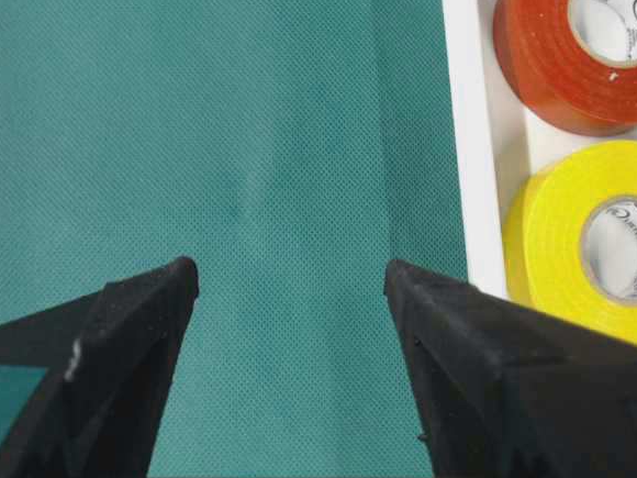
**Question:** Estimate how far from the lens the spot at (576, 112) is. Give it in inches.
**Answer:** 9.6

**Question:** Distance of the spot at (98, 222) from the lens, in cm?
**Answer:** 23.1

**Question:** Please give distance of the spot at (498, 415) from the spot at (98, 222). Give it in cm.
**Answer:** 16.8

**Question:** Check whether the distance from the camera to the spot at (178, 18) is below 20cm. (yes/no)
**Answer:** No.

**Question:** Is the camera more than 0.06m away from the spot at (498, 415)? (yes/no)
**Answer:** Yes.

